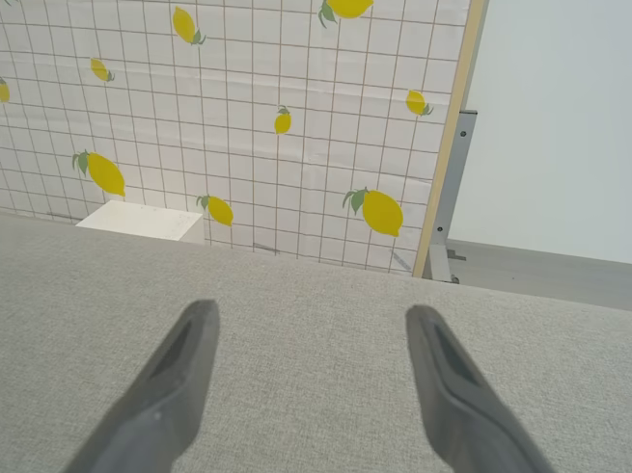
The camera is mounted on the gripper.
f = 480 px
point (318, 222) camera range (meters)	0.926
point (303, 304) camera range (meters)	0.371
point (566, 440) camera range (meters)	0.278
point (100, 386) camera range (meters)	0.276
